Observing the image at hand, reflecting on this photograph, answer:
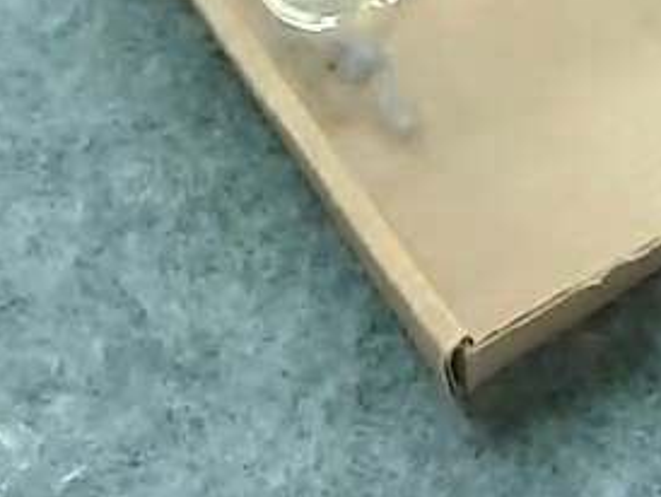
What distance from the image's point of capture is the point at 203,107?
0.25m

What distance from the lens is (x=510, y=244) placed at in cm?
22.7

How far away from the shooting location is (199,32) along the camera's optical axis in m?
0.25

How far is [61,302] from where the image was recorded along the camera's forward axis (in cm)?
24.0

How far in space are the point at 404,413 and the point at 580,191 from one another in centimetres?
6.0

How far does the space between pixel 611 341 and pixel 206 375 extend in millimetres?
85

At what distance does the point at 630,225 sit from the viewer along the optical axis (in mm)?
225

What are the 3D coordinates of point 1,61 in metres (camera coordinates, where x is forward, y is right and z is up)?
(0.258, -0.070, 0.040)

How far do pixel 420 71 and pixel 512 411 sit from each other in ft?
0.25

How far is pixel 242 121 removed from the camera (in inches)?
9.69

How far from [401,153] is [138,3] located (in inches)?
2.70

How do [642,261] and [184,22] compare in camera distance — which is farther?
[184,22]

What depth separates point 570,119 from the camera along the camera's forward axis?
0.23 metres

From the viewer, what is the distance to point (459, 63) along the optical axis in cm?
24.0

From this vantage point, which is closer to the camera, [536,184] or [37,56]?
[536,184]

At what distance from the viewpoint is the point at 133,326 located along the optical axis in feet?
0.78

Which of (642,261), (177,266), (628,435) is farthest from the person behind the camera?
(177,266)

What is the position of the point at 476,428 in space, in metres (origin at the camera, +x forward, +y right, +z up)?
(0.220, 0.030, -0.037)

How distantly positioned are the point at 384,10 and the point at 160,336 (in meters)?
0.09

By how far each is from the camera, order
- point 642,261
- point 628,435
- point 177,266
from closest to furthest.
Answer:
point 642,261 < point 628,435 < point 177,266

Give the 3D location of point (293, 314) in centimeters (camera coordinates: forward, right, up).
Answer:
(23.2, -0.8, -1.4)

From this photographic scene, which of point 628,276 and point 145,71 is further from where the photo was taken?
point 145,71
